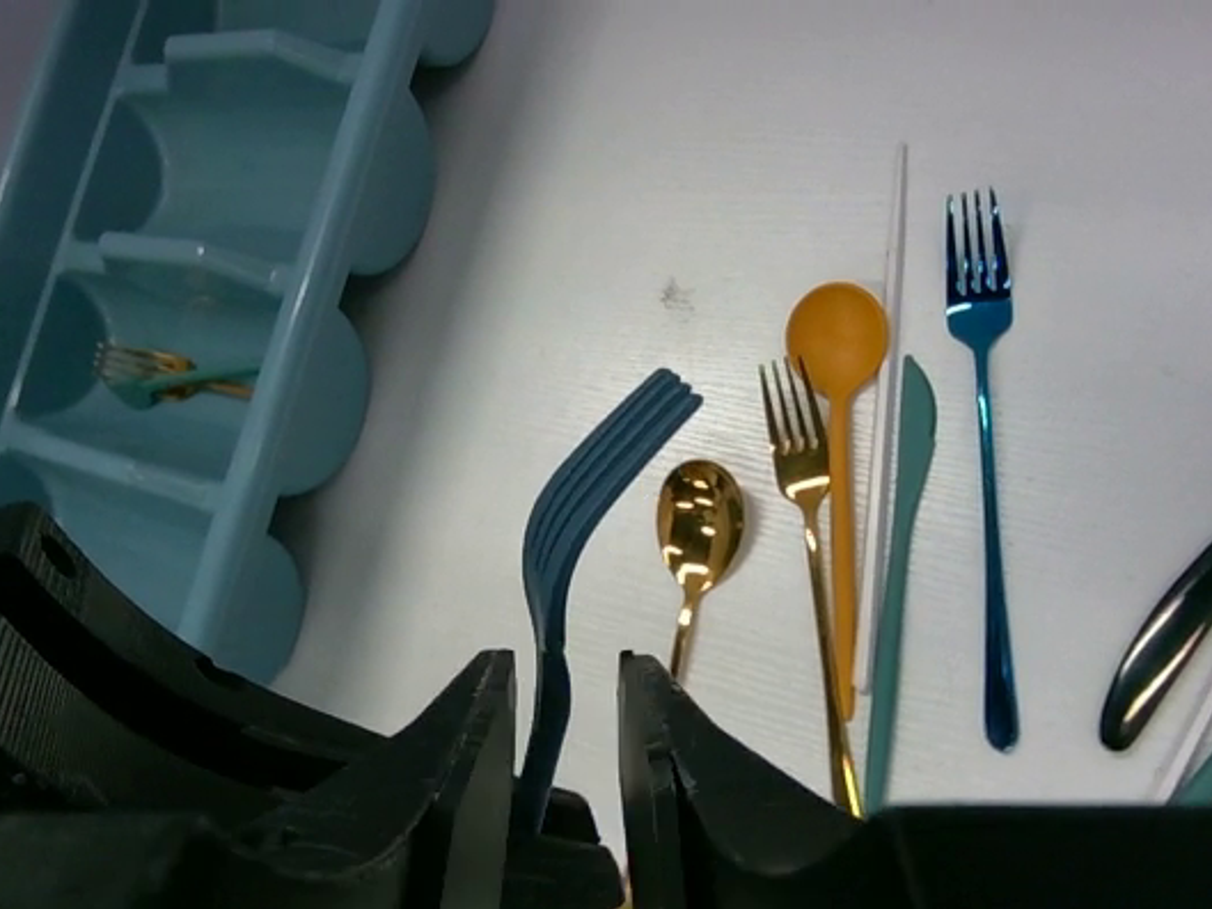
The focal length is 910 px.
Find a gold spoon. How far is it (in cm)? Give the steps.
Pixel: (837, 321)
Endpoints: (837, 282), (837, 697)
Size in the image = 697 − 282 = 415 px
Physical size ≈ 16.7 cm
Depth = focal length × physical size ÷ size in the image = 910 × 16.7 ÷ 415 = 36.6 cm
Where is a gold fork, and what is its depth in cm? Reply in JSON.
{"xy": [791, 413], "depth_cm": 38.1}
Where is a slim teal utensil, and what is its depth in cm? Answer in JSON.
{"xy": [919, 406], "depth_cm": 35.9}
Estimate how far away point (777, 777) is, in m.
0.091
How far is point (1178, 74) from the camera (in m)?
0.337
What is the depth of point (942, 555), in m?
0.346
